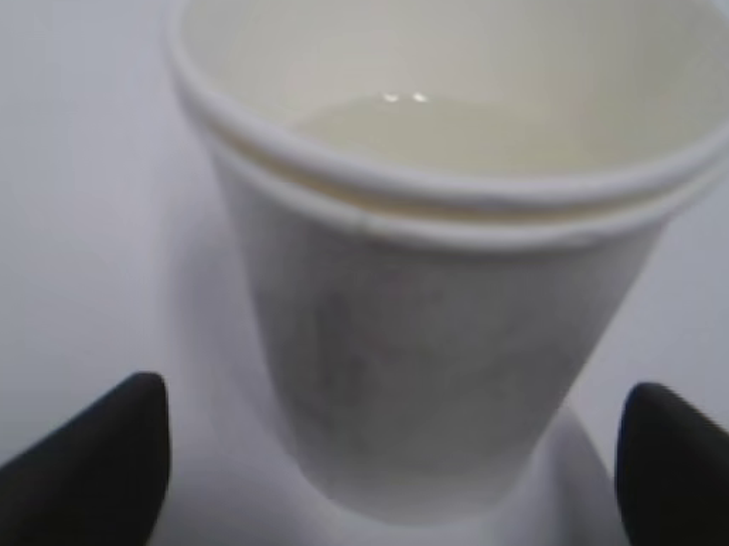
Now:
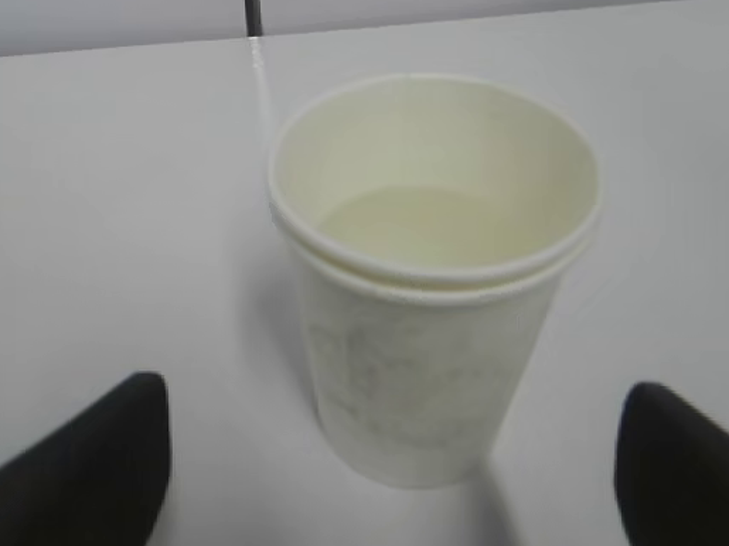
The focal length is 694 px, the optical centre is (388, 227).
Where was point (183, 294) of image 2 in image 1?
[95, 254]
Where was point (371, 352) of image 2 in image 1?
[357, 332]
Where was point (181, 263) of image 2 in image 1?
[96, 214]
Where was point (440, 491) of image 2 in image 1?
[451, 525]
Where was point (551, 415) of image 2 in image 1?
[594, 412]
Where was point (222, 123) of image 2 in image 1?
[160, 47]
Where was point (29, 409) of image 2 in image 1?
out of view
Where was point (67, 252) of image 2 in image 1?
out of view
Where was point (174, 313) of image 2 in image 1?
[82, 279]
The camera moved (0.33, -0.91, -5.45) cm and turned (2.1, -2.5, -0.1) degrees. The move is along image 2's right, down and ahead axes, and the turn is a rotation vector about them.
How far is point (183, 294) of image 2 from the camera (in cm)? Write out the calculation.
In image 1: (95, 254)
Lens distortion: small
With the camera's turn undone = (95, 254) rotated by (-2.1, 2.5, 0.1) degrees = (129, 278)
Disparity in x = 129 − 183 = -54 px
Pixels from centre = 129 − 388 = -259 px
Depth = (focal length × move right − pixels from centre × move ahead) ÷ disparity = (694 × 0.33 − (-259) × (-5.45)) ÷ (-54) = (229.02 − 1411.55) ÷ (-54) = -1182.53 ÷ (-54) = 21.9 cm
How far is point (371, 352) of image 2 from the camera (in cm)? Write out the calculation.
In image 1: (357, 332)
Lens distortion: small
With the camera's turn undone = (357, 332) rotated by (-2.1, 2.5, 0.1) degrees = (387, 358)
Disparity in x = 387 − 371 = 16 px
Pixels from centre = 387 − 388 = -1 px
Depth = (focal length × move right − pixels from centre × move ahead) ÷ disparity = (694 × 0.33 − (-1) × (-5.45)) ÷ 16 = (229.02 − 5.45) ÷ 16 = 223.57 ÷ 16 = 14.0 cm
